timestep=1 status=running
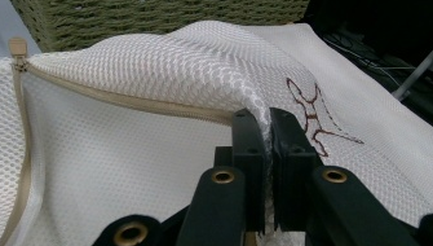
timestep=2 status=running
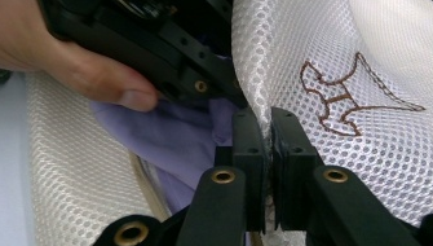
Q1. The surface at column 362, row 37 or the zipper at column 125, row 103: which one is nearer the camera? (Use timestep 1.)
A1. zipper at column 125, row 103

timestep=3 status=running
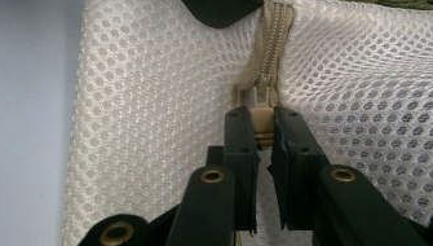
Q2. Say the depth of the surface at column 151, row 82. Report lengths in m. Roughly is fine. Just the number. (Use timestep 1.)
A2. 0.14

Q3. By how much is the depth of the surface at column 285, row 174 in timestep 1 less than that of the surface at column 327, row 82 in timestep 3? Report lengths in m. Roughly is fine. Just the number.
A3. 0.02

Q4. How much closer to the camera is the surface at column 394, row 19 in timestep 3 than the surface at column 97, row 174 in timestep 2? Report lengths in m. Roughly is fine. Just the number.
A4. 0.07

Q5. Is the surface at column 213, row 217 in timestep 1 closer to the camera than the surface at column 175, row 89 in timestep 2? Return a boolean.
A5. true

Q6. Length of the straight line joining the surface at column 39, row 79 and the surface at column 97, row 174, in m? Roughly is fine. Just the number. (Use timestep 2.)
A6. 0.09

